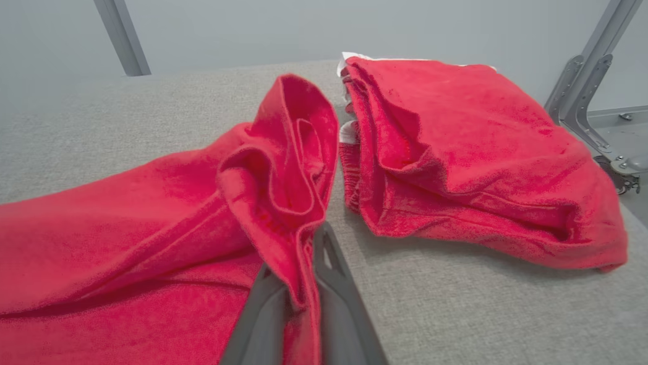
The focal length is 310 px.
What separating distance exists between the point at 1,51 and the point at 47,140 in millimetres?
582

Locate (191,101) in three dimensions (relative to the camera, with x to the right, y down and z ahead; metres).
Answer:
(-0.126, -0.077, 0.281)

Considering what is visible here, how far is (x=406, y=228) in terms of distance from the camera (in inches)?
5.95

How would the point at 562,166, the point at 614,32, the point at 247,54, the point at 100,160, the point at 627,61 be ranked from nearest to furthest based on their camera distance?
the point at 562,166 < the point at 100,160 < the point at 247,54 < the point at 614,32 < the point at 627,61

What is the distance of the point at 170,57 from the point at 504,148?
649 mm

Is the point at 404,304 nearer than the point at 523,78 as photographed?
Yes

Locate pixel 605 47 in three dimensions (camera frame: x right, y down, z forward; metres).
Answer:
(0.642, -0.309, 0.740)

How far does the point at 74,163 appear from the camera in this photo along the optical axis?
202 millimetres

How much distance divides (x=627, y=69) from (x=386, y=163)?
40.08 inches

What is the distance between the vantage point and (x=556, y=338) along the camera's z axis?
14.2 cm

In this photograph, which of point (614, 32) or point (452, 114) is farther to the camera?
point (614, 32)

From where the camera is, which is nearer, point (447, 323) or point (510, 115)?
point (447, 323)

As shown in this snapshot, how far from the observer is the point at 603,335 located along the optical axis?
14.5cm

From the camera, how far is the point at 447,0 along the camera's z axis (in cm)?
63.9

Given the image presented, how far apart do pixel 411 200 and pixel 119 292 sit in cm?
13.8

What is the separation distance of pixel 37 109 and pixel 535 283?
0.421m

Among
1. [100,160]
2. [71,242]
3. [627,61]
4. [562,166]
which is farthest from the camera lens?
[627,61]

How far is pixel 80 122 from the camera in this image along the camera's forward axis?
246 mm

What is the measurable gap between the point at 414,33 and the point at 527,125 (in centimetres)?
54.1

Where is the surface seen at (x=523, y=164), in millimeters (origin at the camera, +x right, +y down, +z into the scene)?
(96, -9, 156)

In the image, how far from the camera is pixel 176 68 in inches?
24.64

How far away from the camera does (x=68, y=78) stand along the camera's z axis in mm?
604

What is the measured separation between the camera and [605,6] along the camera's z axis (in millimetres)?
694
